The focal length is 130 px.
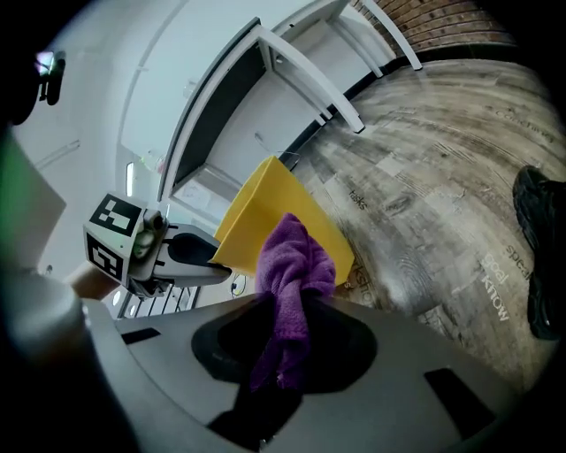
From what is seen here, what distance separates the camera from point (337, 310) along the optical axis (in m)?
0.06

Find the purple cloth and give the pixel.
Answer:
(294, 256)

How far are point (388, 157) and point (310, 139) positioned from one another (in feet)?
3.33

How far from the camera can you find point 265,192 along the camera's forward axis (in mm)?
148

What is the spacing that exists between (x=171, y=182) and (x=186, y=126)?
38.6 cm

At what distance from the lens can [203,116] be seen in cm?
58.0

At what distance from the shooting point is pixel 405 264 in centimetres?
21.1

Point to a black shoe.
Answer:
(535, 211)

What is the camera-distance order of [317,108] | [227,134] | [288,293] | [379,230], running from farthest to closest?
[227,134]
[317,108]
[379,230]
[288,293]

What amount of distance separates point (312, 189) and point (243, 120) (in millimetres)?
1069

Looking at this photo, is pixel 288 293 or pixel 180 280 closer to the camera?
pixel 288 293

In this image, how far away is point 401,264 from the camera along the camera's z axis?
21.7 cm

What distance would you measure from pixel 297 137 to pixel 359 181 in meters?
1.09

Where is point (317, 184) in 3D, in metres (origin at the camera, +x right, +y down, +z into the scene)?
(0.153, -0.218, 0.640)

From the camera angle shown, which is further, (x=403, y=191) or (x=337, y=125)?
(x=337, y=125)

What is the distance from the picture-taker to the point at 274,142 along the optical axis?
3.974 ft

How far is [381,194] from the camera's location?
0.33m

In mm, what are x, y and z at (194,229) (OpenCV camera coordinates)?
(-149, 2, 190)

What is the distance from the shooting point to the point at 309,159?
882mm
